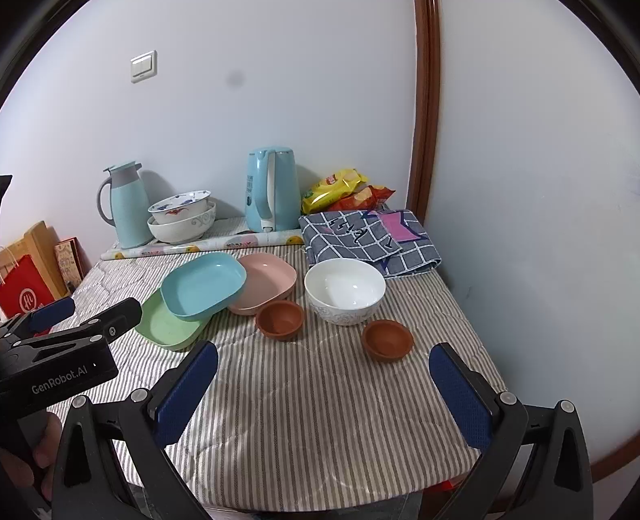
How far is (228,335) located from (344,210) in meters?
0.394

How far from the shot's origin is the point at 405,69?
20.95 inches

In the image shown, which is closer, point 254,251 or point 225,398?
point 225,398

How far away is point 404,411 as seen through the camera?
251mm

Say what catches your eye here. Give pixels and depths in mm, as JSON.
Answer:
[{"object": "white bowl", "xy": [345, 290], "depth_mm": 407}, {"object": "pink plate", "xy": [268, 281], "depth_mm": 460}, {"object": "green plate", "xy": [169, 325], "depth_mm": 354}, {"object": "striped tablecloth", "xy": [319, 420], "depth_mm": 247}, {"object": "blue plate", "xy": [201, 290], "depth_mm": 385}]

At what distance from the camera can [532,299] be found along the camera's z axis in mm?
330

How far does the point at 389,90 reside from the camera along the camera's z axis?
0.571m

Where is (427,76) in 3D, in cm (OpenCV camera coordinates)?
(29.5, -52.1, 50.9)

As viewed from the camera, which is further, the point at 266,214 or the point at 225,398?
the point at 266,214

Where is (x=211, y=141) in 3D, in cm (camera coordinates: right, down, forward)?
(-30.2, -33.2, 59.2)

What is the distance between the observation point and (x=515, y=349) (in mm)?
362

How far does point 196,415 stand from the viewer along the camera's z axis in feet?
0.783

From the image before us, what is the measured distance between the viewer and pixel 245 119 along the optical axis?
1.890ft

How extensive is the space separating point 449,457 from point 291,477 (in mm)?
183

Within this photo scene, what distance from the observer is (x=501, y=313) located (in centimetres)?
41.5

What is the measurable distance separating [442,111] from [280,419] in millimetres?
767

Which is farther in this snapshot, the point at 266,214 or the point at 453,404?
the point at 266,214

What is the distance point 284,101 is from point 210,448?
2.418 feet
